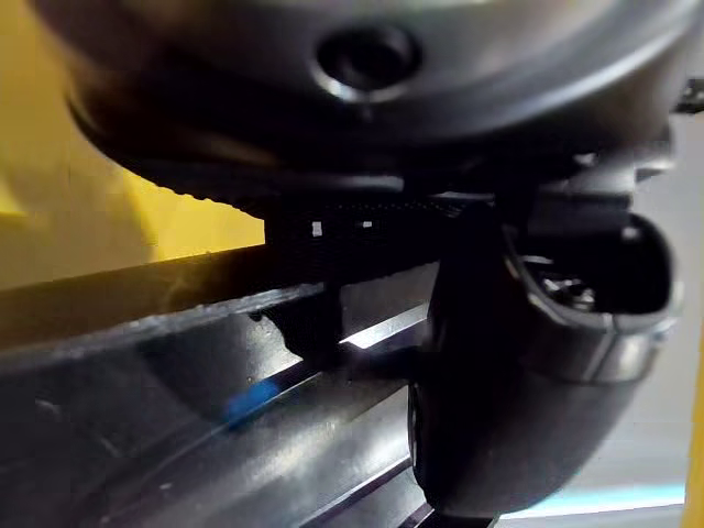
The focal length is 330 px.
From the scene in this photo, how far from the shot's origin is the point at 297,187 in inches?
2.39

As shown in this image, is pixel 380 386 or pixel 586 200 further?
pixel 380 386

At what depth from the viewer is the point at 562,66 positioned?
0.041 metres

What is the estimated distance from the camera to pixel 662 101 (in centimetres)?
4.6

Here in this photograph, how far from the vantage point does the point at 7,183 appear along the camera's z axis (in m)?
0.107

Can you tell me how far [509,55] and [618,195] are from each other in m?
0.028

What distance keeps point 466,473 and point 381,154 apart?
0.073m

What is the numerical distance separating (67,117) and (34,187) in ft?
0.101

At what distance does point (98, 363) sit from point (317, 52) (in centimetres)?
6.8

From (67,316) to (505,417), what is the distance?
0.087 metres

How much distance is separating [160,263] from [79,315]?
0.088 ft

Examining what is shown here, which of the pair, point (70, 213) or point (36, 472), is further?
point (70, 213)

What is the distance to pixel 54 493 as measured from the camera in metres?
0.067

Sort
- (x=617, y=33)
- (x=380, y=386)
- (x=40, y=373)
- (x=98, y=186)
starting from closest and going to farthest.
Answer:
(x=617, y=33) < (x=40, y=373) < (x=380, y=386) < (x=98, y=186)

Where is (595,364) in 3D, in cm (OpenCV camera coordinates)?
(3.4, 1.2, 4.9)

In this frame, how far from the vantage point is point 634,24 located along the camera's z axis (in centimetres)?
3.6

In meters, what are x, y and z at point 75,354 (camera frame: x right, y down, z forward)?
(-0.055, 0.014, 0.062)

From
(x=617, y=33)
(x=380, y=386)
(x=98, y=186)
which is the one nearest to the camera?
(x=617, y=33)

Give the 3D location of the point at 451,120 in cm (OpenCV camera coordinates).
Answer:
(1.2, -2.3, 4.7)

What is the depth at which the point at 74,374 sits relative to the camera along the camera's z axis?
62 mm

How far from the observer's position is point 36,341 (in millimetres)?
59

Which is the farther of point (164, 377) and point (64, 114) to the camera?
point (64, 114)

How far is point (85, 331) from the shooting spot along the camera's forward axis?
6.2 centimetres
